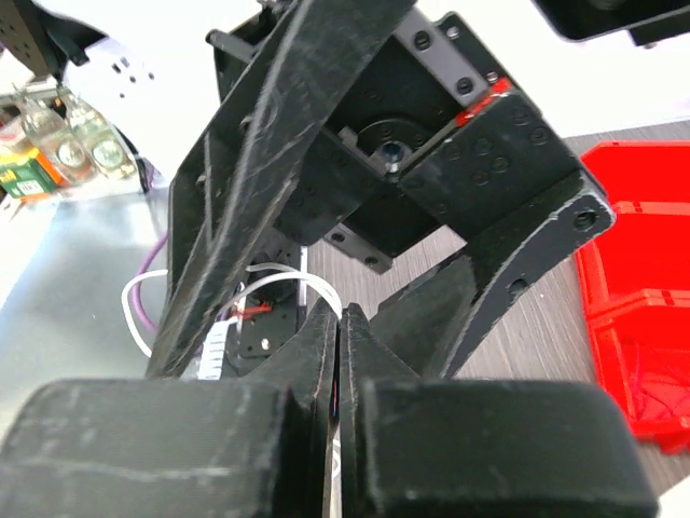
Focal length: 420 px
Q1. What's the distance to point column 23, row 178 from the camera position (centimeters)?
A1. 74.5 cm

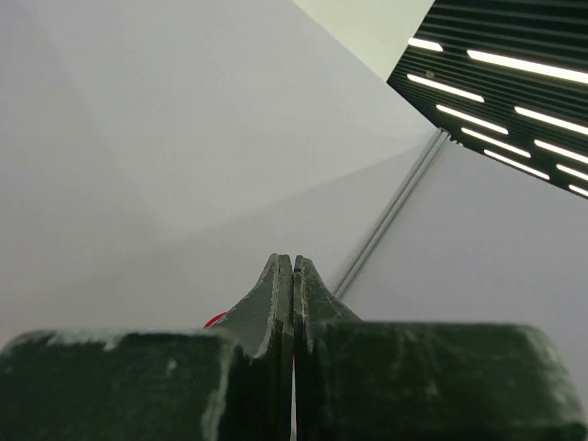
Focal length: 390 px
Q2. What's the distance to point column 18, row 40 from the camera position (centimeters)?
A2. 55.8 cm

